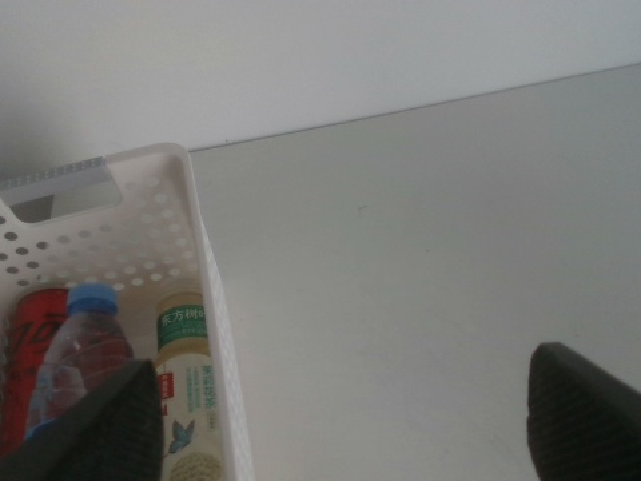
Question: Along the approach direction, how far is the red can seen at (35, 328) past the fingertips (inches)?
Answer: 10.4 inches

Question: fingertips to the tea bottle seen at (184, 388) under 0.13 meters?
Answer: No

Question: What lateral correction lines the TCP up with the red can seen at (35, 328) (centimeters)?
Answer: 20.5 centimeters left

